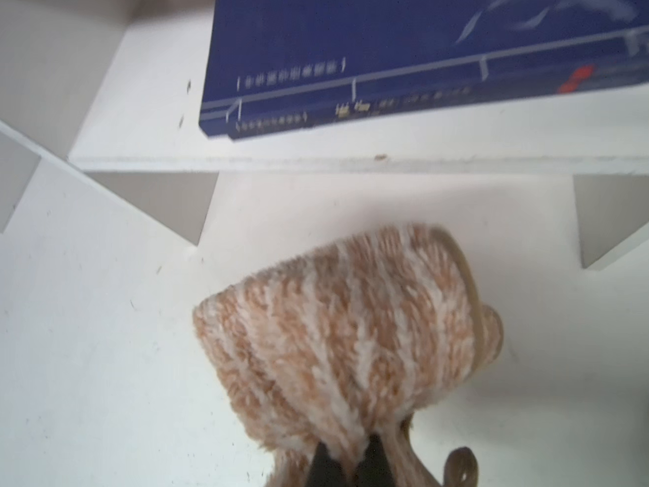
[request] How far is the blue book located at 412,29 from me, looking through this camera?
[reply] 15 cm
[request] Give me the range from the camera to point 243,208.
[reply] 31 cm
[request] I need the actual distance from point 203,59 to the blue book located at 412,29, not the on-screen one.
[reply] 12 cm
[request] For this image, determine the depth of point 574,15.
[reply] 13 cm
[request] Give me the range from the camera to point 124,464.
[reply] 26 cm
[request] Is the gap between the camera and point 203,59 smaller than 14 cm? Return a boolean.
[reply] false
